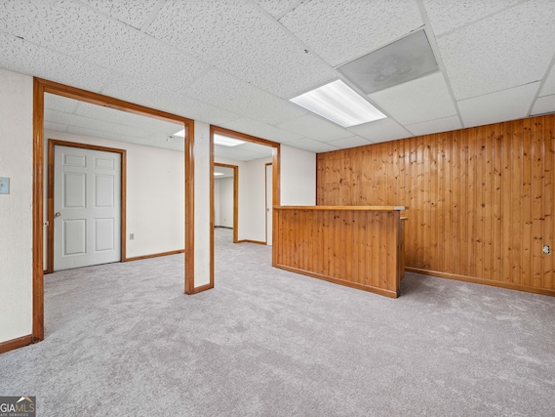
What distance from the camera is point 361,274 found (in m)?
3.15

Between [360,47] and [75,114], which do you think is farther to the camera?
[75,114]

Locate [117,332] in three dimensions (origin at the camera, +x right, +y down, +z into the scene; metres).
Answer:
(-1.34, 1.04, 2.13)

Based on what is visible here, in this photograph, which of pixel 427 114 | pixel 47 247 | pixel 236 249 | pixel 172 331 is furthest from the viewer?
pixel 236 249

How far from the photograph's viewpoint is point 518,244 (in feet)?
10.1

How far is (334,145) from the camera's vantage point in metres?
4.53

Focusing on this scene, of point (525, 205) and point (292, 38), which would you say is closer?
point (292, 38)

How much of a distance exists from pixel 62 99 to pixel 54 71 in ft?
2.78

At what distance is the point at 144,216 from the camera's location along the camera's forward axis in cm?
493

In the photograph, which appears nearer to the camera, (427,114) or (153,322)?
(153,322)

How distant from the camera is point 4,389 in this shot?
5.01 ft

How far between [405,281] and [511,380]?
2.01 meters

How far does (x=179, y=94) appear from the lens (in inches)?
95.2

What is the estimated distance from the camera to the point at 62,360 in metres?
1.79

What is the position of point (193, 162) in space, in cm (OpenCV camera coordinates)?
(-102, -56, 307)

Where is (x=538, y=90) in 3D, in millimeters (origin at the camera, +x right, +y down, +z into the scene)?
(2453, -1107, 2229)

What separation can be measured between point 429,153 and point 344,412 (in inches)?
147

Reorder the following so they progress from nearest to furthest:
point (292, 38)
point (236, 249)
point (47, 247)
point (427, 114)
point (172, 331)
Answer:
point (292, 38) → point (172, 331) → point (427, 114) → point (47, 247) → point (236, 249)

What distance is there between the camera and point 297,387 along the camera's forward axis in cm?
147

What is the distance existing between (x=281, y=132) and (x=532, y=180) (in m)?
3.31

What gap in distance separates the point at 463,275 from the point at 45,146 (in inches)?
253

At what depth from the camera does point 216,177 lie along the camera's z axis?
11.0 meters

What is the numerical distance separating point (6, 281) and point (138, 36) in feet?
6.80
